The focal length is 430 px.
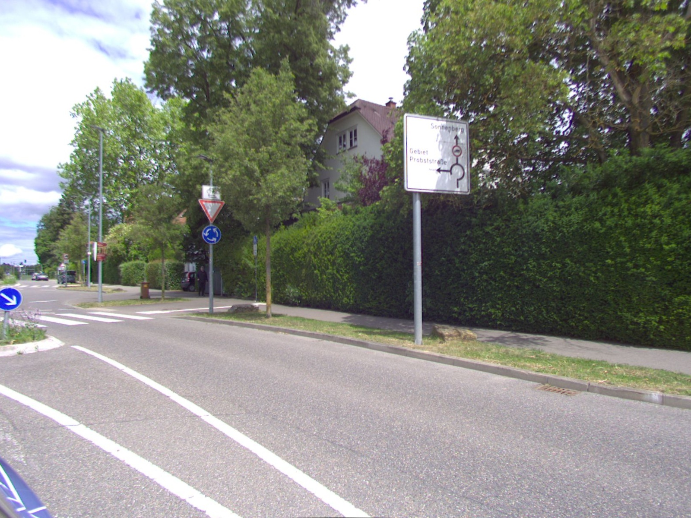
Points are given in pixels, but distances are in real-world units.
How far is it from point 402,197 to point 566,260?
397 cm

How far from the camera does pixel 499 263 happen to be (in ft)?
36.1

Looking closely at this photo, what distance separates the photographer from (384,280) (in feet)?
47.0

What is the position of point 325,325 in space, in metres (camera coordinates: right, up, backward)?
(-0.56, -1.82, -12.12)

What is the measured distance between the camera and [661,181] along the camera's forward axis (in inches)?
341

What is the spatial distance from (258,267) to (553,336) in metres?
14.5

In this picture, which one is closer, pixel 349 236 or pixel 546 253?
pixel 546 253

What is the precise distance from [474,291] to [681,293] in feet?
14.7

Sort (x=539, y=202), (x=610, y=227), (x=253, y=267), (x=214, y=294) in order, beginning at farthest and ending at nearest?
1. (x=214, y=294)
2. (x=253, y=267)
3. (x=539, y=202)
4. (x=610, y=227)

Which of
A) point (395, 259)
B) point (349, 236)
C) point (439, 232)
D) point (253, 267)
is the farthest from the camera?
point (253, 267)

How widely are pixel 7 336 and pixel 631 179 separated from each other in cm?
1259

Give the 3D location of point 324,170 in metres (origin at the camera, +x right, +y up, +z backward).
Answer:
(-1.13, 4.79, -23.92)

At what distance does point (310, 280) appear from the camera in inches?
690

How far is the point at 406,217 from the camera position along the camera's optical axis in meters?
13.6

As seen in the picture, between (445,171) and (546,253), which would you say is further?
(546,253)

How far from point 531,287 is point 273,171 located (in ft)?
24.2

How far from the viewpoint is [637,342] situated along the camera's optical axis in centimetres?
868

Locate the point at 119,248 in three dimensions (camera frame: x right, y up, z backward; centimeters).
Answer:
(-2338, 101, -4450)

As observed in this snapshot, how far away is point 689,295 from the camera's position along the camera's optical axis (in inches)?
317

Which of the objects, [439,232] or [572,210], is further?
[439,232]

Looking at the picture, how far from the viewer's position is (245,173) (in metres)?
12.1

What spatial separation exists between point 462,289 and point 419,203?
8.48 ft

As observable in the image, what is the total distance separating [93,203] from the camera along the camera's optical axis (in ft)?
183
